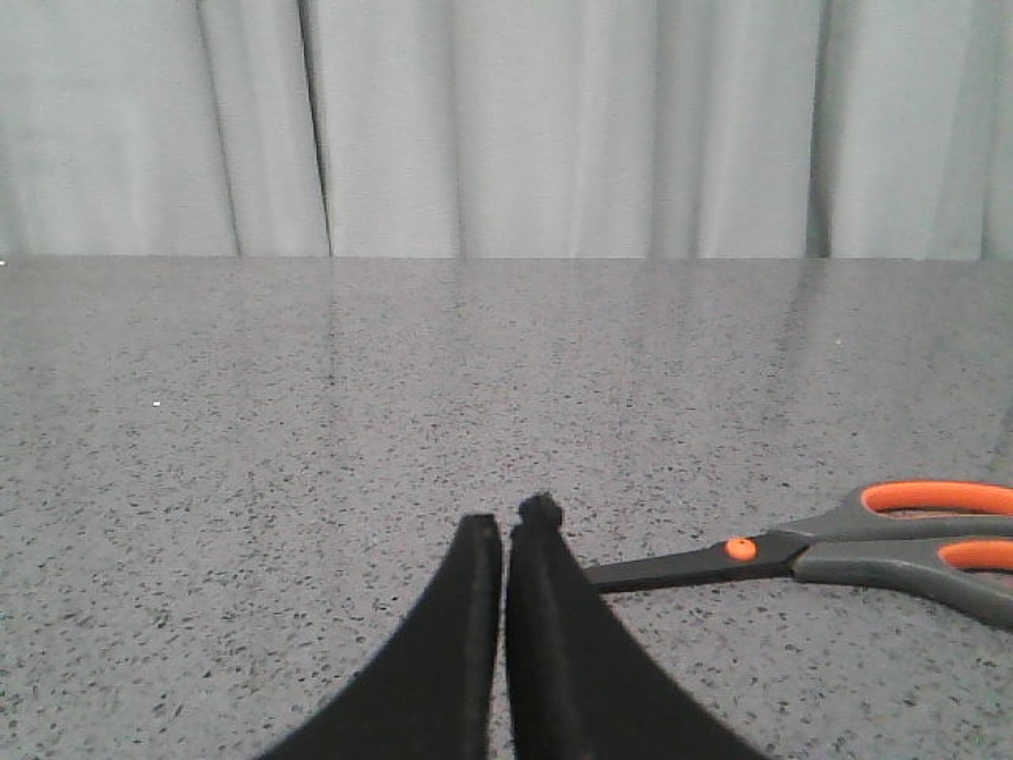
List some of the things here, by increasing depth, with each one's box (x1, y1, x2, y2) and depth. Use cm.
orange and gray scissors: [584, 480, 1013, 630]; 27.6 cm
white curtain: [0, 0, 1013, 260]; 62.9 cm

